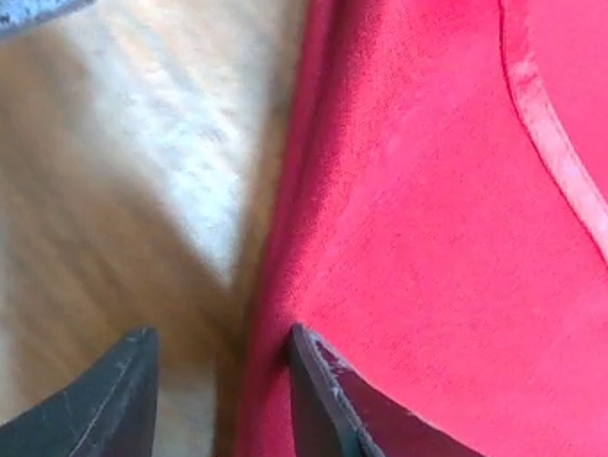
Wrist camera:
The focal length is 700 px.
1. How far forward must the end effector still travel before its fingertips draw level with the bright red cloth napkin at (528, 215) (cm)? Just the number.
3.5
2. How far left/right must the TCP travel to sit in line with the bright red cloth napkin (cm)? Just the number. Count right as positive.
7.6
